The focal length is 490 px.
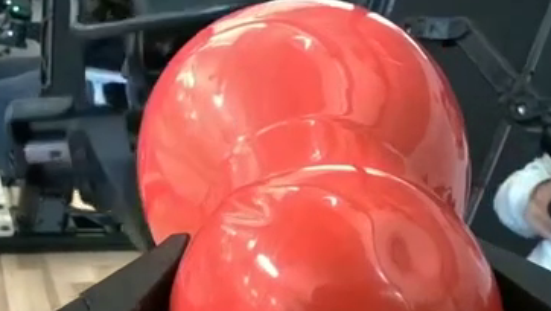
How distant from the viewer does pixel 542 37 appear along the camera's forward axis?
211.3 cm

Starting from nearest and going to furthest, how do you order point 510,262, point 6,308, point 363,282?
point 363,282 < point 510,262 < point 6,308

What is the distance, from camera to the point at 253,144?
10.3 centimetres

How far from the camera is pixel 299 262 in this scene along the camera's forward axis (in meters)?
0.068

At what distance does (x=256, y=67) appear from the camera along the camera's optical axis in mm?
108

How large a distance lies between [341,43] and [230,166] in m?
0.037

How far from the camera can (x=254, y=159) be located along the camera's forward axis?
0.101 metres

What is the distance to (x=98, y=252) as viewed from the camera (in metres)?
0.572

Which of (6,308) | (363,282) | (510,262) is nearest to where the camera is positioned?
(363,282)

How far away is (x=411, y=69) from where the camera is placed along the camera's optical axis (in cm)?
11.1

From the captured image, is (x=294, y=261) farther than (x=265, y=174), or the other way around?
(x=265, y=174)

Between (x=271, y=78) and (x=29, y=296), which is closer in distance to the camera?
(x=271, y=78)

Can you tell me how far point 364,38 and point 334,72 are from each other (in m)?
0.012

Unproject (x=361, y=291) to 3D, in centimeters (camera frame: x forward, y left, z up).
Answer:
(6.5, -1.1, -1.8)

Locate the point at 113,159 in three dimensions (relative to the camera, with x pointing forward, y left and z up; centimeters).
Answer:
(24.3, 7.9, -0.2)

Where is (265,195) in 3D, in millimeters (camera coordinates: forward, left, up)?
(78, 2, -6)

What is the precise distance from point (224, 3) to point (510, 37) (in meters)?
2.249

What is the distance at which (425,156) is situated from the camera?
108mm

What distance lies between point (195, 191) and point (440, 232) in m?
0.056

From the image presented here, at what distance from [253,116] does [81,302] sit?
0.051 meters

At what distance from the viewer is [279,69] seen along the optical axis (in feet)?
0.351

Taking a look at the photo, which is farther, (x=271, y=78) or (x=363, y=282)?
(x=271, y=78)

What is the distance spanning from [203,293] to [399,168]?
1.94 inches
